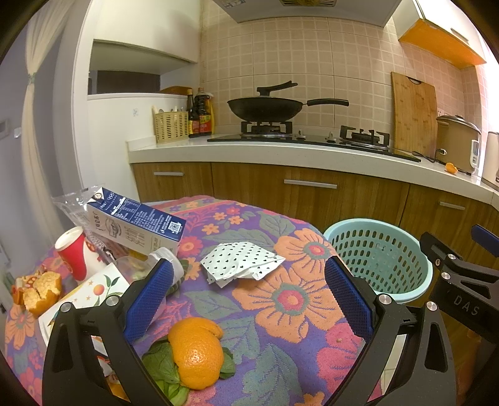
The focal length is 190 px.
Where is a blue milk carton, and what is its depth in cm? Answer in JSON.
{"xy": [137, 223], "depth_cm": 18.9}
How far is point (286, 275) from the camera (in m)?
0.217
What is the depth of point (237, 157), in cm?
51.8
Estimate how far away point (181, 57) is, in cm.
79.6
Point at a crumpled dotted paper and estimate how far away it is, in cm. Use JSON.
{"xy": [240, 265], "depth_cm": 20.0}
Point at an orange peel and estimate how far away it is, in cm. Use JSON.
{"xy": [196, 356], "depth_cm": 10.3}
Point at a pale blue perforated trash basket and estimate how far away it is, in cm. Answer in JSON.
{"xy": [377, 259], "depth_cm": 43.2}
